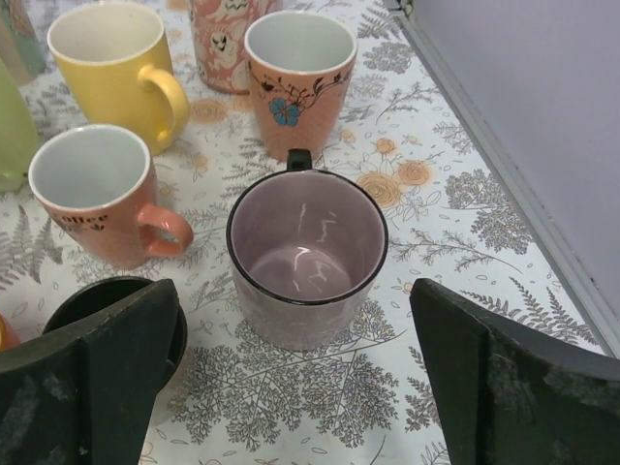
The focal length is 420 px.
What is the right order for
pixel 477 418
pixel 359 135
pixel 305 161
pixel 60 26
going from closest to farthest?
pixel 477 418
pixel 305 161
pixel 60 26
pixel 359 135

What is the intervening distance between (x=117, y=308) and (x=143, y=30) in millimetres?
289

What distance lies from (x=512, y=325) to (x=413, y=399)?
189 millimetres

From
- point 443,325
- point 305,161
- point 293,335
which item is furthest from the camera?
point 305,161

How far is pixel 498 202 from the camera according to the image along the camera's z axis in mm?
368

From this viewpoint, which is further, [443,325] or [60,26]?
[60,26]

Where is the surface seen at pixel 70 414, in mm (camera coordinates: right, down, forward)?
(-47, 35, 79)

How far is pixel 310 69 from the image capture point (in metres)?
0.354

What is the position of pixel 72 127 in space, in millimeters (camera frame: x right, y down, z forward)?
(-220, -97, 378)

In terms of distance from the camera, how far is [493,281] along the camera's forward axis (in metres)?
0.323

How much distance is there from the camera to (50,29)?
286mm

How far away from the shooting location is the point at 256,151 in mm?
379

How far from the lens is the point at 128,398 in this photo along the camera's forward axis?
0.349ft

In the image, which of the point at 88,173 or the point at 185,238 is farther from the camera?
the point at 88,173

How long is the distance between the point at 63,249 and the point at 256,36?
215 mm

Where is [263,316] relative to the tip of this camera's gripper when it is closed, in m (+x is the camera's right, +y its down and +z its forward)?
(-0.020, 0.028, 0.089)

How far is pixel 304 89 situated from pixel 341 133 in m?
0.114

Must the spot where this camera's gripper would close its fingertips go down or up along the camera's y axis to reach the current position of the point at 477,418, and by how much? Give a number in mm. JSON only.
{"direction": "down", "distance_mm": 23}

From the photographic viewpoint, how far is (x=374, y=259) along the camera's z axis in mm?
233

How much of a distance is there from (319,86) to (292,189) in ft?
0.272

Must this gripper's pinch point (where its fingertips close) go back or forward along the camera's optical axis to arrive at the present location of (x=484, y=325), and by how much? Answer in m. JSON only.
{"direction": "back", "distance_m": 0.050}

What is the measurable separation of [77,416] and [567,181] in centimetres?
44.3

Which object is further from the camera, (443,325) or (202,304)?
(202,304)

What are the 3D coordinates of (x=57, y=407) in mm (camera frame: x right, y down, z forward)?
(-47, 32, 75)

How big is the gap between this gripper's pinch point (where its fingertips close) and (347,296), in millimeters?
65

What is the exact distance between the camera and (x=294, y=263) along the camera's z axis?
0.317 metres

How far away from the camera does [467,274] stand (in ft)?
1.062
